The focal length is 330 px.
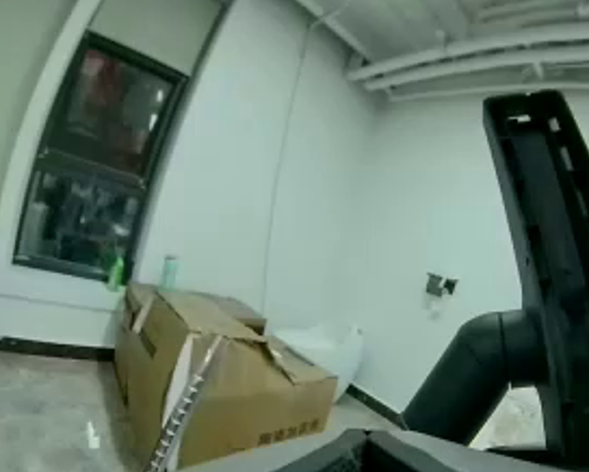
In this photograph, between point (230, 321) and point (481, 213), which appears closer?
point (230, 321)

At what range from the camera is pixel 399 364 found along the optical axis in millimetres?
2024

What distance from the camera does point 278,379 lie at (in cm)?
124.6

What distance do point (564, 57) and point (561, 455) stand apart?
7.168 feet

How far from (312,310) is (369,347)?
0.611m

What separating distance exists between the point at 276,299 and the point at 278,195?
784 mm

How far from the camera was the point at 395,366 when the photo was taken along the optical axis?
6.716ft

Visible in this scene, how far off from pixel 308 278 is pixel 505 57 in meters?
2.123

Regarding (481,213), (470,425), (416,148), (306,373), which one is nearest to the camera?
(470,425)

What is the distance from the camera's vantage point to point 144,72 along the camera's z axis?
6.682 ft

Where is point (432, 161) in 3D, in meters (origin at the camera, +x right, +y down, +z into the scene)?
(1.005, -0.578, 2.274)

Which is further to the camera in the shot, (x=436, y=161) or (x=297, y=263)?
(x=297, y=263)

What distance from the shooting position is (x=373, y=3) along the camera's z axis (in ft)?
6.896

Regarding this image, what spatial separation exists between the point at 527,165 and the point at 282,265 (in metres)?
2.384

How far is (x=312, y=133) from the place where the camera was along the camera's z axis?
2517 mm

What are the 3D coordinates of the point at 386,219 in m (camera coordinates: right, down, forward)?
(0.698, -0.132, 2.430)

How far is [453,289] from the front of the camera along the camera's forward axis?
1885 mm

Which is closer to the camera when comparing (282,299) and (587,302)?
(587,302)

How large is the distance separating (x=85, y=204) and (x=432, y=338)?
2.355 m

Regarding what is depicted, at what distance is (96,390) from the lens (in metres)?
1.538

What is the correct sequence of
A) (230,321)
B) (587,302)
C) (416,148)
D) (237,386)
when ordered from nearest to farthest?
(587,302) < (237,386) < (230,321) < (416,148)

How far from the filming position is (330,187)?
2651mm

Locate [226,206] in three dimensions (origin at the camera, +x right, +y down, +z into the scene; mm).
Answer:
(-455, -196, 2215)
